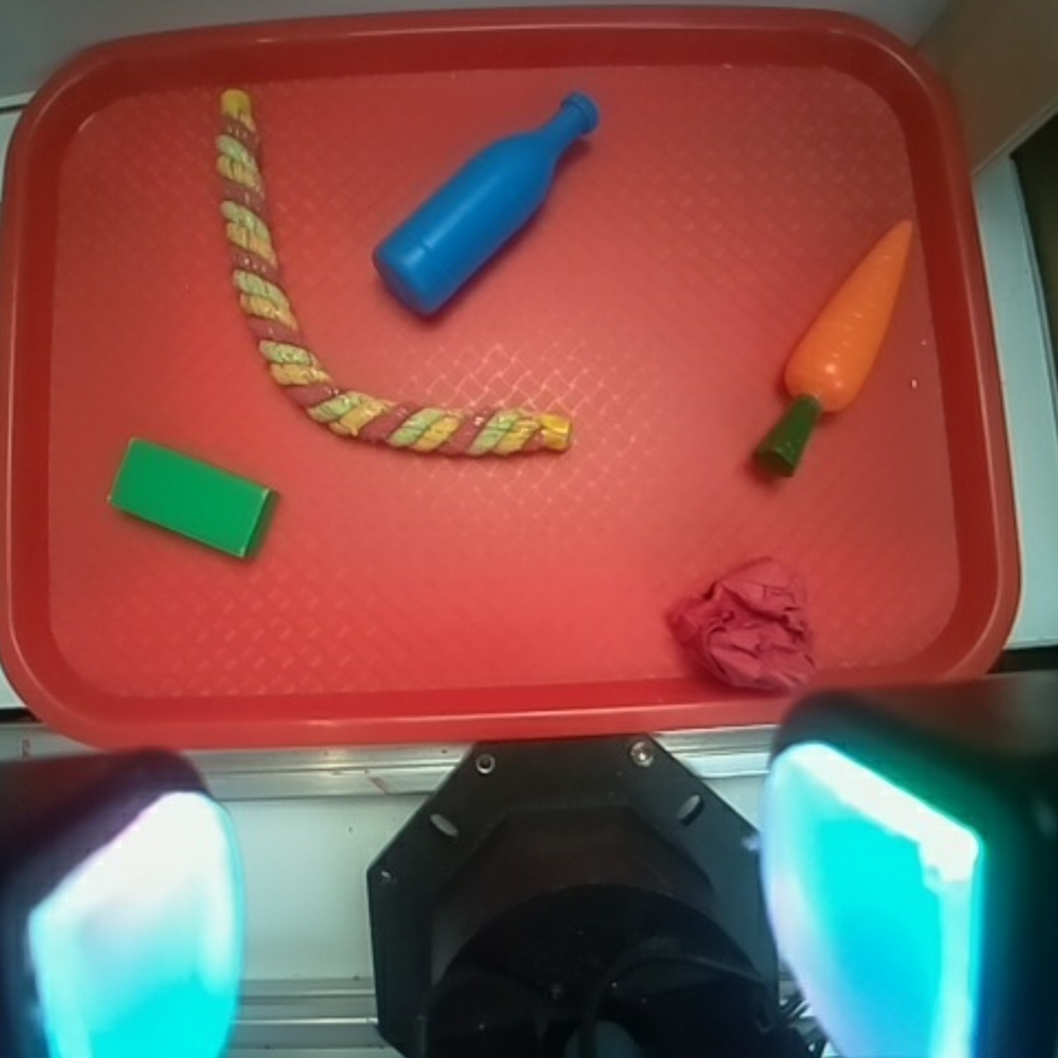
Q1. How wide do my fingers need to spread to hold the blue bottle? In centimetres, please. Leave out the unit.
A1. 3.3

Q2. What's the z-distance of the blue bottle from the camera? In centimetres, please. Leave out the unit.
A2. 27.6

